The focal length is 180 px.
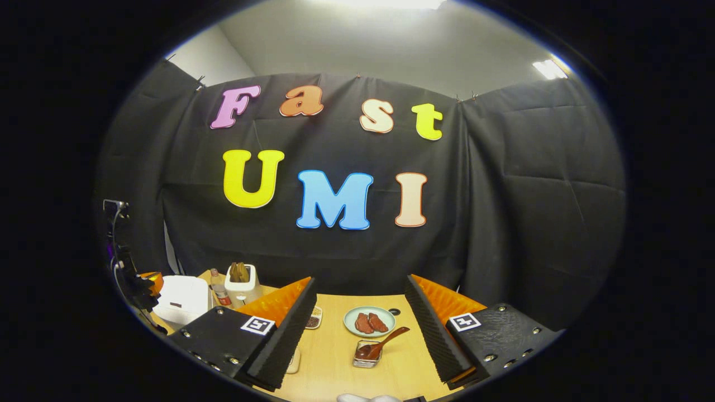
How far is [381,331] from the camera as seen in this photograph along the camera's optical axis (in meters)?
0.481

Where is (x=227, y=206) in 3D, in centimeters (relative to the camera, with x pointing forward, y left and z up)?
(69.1, 62.2, -1.2)

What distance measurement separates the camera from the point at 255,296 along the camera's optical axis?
1.577 ft

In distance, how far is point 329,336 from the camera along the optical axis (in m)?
0.449

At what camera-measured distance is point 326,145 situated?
77.3 centimetres

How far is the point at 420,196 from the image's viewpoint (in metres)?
0.854

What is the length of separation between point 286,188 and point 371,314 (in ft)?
2.279

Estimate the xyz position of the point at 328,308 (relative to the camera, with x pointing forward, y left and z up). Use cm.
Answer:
(62.0, 12.6, -48.5)

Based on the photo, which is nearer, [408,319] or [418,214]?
[408,319]

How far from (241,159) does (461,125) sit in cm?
125.6

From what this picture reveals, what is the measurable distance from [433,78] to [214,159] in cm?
154.2

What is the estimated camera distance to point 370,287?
0.856m

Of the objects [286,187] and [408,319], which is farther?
[286,187]

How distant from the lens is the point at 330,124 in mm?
768

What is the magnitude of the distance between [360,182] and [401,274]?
1.880ft

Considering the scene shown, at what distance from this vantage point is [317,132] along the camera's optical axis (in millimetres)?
758

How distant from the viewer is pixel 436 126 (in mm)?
891

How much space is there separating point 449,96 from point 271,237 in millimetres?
1472

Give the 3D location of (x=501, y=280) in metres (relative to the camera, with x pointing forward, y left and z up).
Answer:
(0.560, -0.657, -0.397)

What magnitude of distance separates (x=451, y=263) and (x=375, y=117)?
0.950 meters
